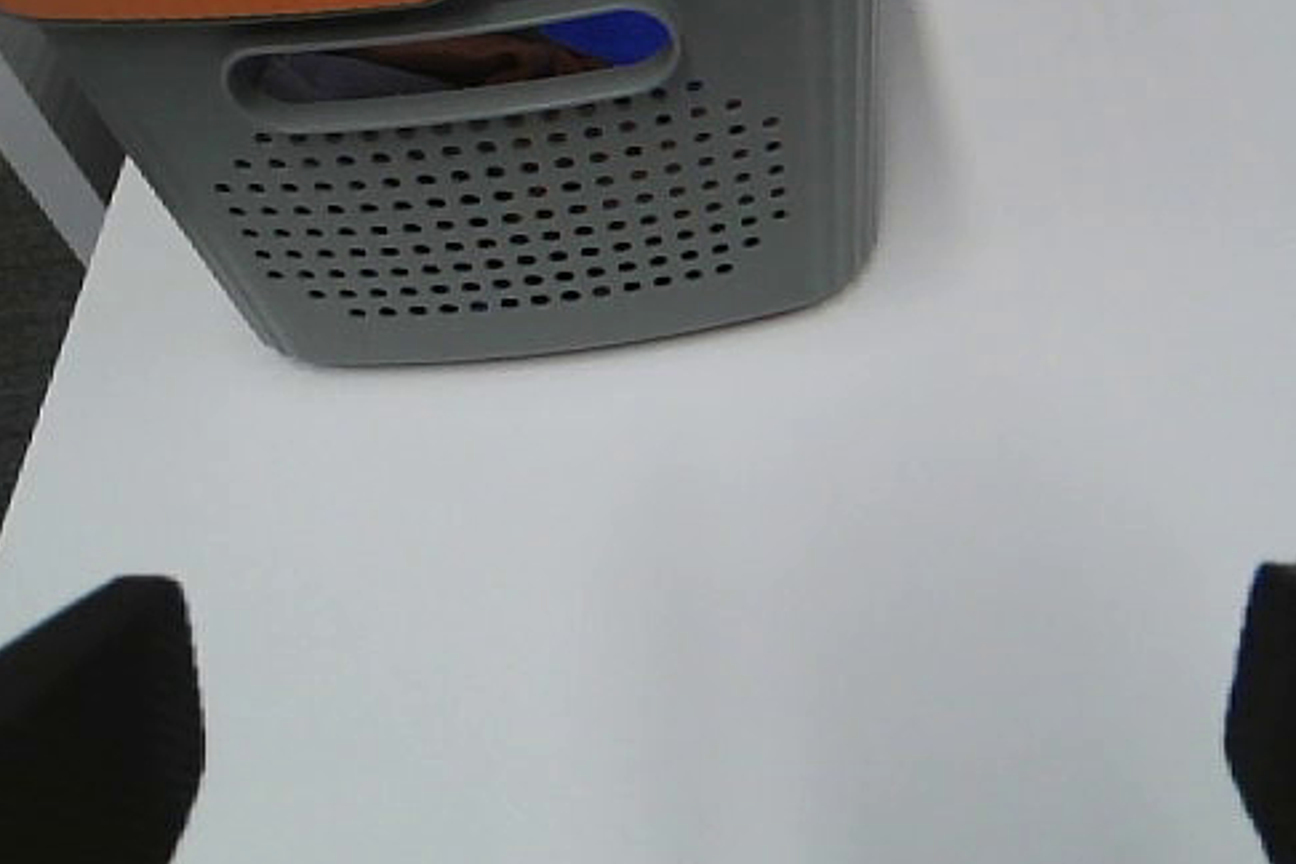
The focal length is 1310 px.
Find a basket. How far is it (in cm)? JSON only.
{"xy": [694, 188], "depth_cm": 40.1}
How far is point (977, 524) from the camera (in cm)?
40.6
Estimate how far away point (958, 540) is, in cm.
40.3
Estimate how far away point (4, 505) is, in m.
1.329
